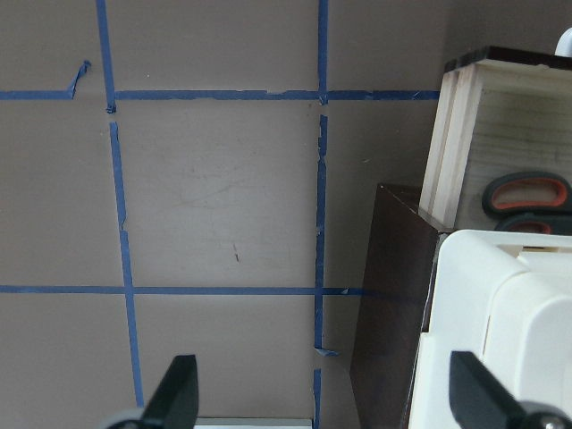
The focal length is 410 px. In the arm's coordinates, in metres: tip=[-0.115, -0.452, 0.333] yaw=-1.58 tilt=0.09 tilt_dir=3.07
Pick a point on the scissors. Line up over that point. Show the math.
Scissors: at (531, 200)
Spot straight below the gripper: (302, 207)
Error right in the picture ≈ 0.200 m
Error up in the picture ≈ 0.023 m
Picture right, in the arm's axes = (cos(yaw), sin(yaw)) = (cos(-1.58), sin(-1.58)) = (-0.009, -1.000)
Picture up, in the arm's axes = (-sin(yaw), cos(yaw)) = (1.000, -0.009)
Move = error right × picture right + error up × picture up = 0.200 × (-0.009, -1.000) + 0.023 × (1.000, -0.009) = (0.021, -0.200) m
Goal = tip + move = (-0.115, -0.452) + (0.021, -0.200) = (-0.094, -0.652) m
Length of the move = √(0.021² + (-0.200)²) = 0.201 m
Lined up already (within 0.02 m)? 0.201 ≥ 0.02, so no
